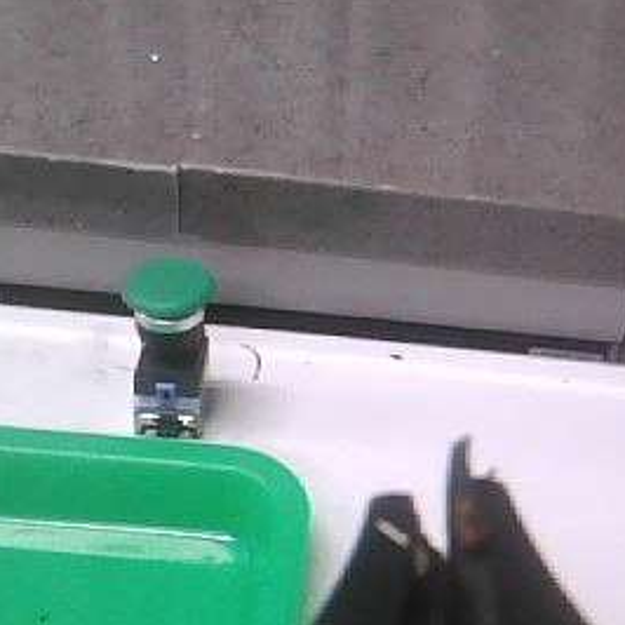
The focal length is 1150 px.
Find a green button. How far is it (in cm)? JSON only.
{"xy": [163, 287], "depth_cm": 48.6}
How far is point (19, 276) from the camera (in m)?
0.583
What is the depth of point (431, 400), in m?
0.555
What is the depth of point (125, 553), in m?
0.459
